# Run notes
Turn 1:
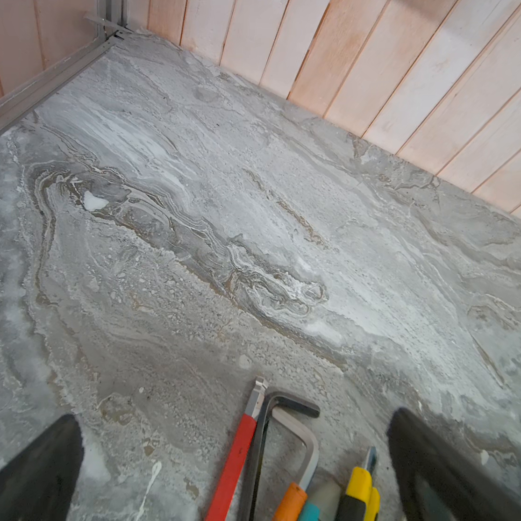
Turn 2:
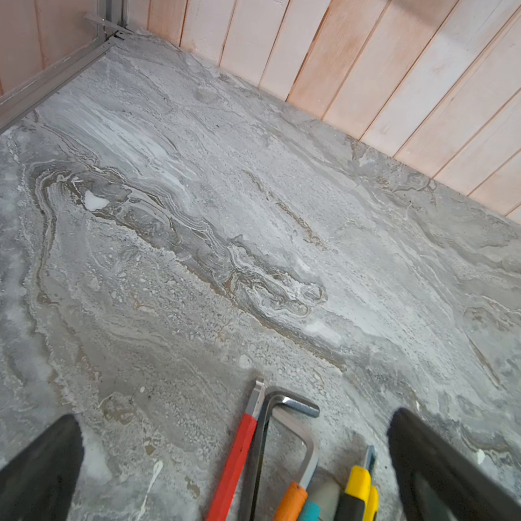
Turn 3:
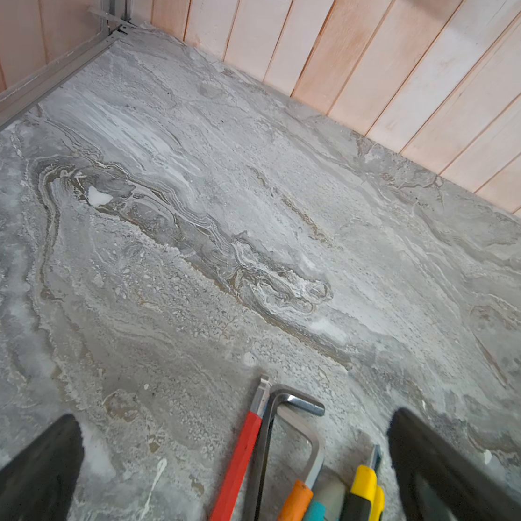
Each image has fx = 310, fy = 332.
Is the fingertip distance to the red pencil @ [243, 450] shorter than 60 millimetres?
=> no
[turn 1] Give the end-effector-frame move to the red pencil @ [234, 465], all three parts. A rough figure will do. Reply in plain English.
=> To bring the fingertips to the red pencil @ [234, 465], the gripper must move 1 millimetre right, 115 millimetres down and 58 millimetres forward.
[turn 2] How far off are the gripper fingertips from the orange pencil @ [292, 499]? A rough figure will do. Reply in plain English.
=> Distance from the claw tips to the orange pencil @ [292, 499] is estimated at 131 millimetres.
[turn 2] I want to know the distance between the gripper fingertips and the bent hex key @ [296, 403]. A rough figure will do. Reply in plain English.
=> Distance from the claw tips to the bent hex key @ [296, 403] is estimated at 158 millimetres.
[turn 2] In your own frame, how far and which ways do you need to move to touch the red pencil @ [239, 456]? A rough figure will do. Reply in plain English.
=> The move that takes the tool tip to the red pencil @ [239, 456], in its own frame, is 4 millimetres right, 114 millimetres down and 63 millimetres forward.
